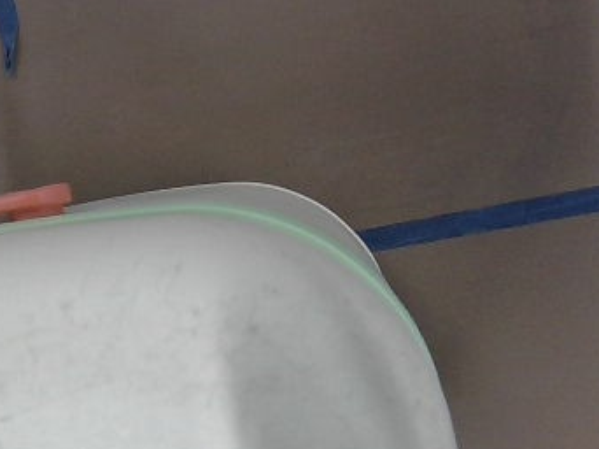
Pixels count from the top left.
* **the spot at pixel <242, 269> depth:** 17.2cm
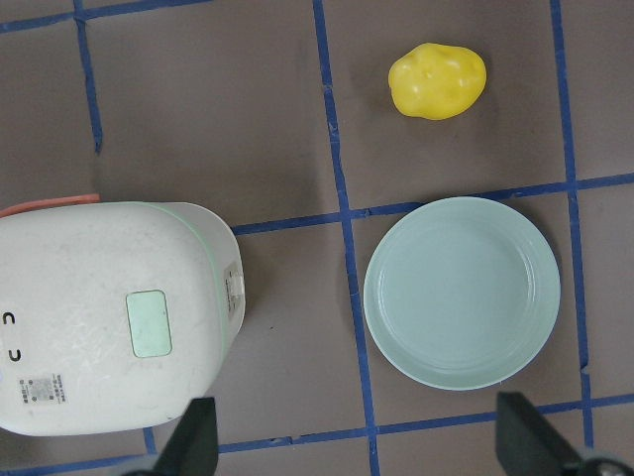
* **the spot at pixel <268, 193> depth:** 48.5cm
